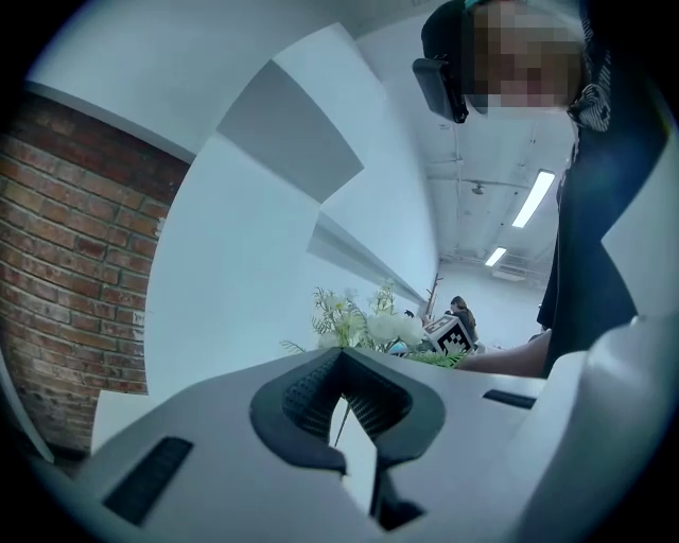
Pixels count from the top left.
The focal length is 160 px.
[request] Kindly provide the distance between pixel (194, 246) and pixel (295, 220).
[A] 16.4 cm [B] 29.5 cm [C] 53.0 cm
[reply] B
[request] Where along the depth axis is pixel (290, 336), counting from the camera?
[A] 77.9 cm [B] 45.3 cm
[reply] A
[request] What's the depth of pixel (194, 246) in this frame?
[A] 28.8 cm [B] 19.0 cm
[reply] A
